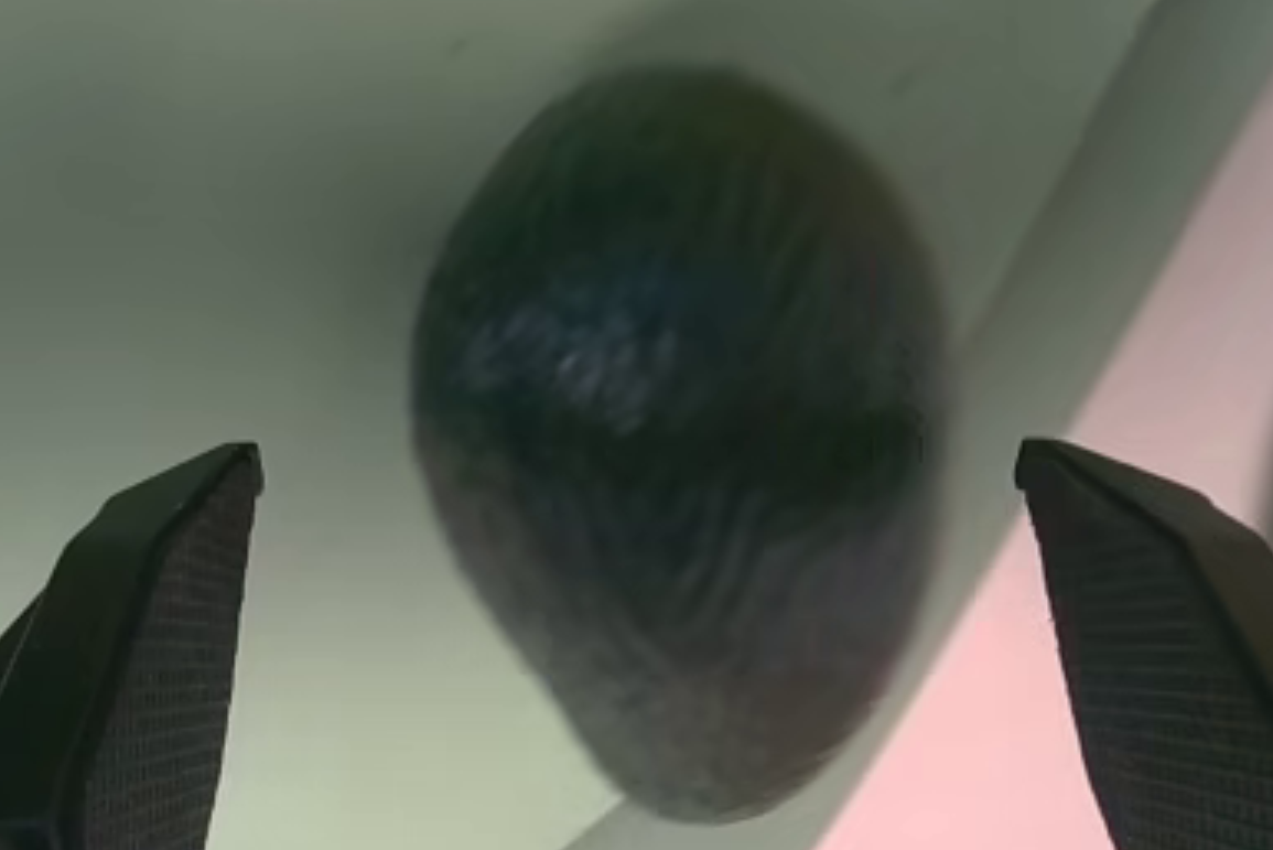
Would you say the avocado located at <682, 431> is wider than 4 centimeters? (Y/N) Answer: Y
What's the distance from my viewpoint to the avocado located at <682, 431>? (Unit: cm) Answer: 12.6 centimeters
